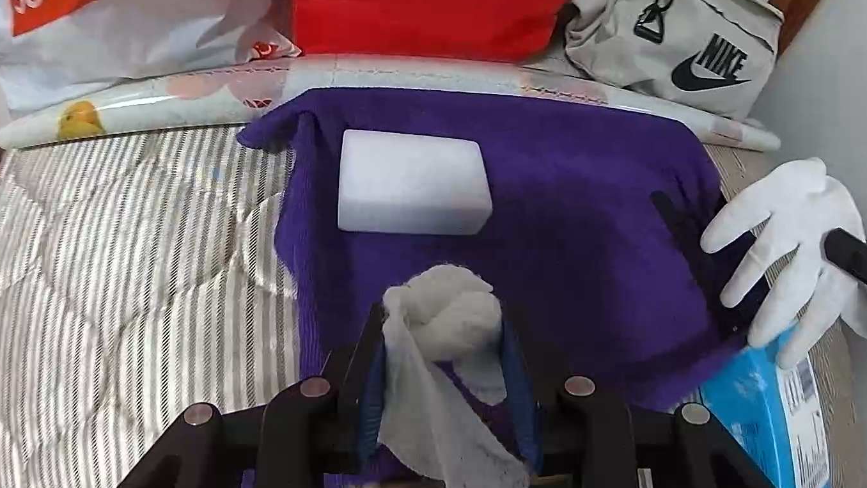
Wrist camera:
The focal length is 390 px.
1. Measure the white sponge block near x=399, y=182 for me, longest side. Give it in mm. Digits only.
80
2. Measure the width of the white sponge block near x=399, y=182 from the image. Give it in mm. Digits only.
55
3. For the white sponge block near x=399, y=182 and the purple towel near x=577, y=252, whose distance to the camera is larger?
purple towel
